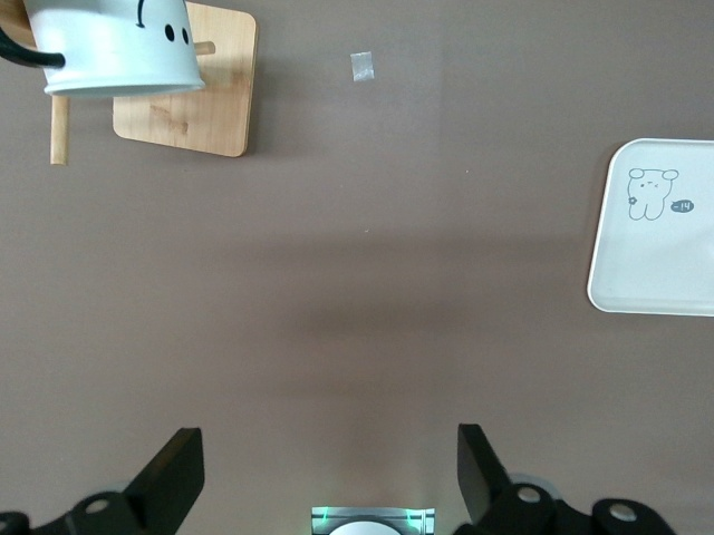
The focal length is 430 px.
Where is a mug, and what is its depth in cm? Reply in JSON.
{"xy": [105, 47], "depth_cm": 24.0}
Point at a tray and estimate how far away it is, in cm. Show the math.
Location: (653, 256)
Edge pixels: (650, 313), (656, 140)
Apparent size = √((656 - 650)² + (313 - 140)²) = 173 px
Physical size ≈ 22.3 cm
Depth = focal length × physical size / apparent size = 430 × 22.3 / 173 = 55.4 cm
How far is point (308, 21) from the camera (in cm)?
49.1
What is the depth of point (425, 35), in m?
0.491
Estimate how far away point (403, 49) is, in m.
0.496
